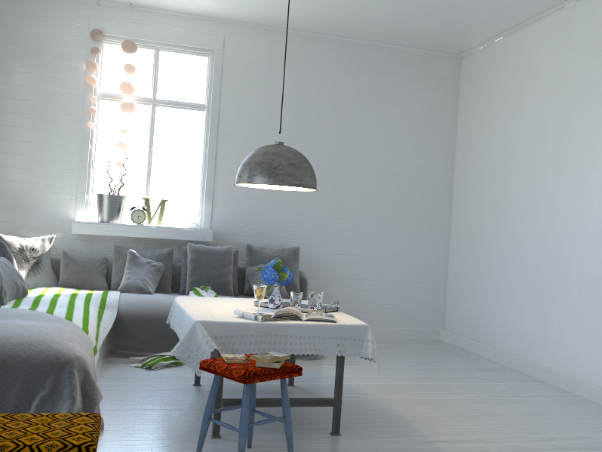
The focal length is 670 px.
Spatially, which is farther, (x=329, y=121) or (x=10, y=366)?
(x=329, y=121)

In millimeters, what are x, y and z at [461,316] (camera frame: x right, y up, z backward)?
(1957, -1105, -8100)

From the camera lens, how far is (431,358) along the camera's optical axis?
7208mm

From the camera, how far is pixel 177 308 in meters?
4.81

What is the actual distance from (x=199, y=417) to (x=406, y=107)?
5179mm

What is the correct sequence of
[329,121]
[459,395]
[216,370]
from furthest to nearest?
[329,121] > [459,395] > [216,370]

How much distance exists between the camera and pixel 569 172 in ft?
20.3

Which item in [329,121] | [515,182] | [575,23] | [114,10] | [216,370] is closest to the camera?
[216,370]

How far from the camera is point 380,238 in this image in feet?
27.4

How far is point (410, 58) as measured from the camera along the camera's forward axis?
27.6 ft

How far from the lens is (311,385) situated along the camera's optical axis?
5612mm

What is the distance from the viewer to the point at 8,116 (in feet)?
24.0

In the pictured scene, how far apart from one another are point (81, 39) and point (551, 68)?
16.5 ft

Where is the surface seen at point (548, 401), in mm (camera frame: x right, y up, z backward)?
(2075, -1471, -5550)

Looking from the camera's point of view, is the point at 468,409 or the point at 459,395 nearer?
the point at 468,409

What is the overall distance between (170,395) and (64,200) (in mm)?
3301

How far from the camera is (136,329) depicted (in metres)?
6.31

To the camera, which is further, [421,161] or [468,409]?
[421,161]

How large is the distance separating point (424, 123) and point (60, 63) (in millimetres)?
4355

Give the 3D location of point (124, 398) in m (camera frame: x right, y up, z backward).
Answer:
(-1.27, -1.24, -4.89)

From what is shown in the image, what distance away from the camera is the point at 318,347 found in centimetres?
422

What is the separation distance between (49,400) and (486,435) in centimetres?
280

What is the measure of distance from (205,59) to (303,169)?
12.4 ft
